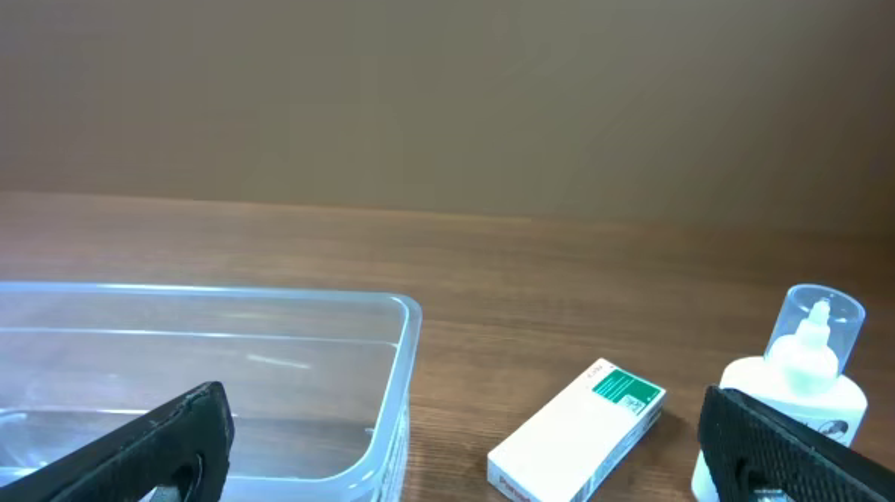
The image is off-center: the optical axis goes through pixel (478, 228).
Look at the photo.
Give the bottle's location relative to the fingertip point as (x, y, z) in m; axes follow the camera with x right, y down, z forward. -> (0.145, 0.034, 0.128)
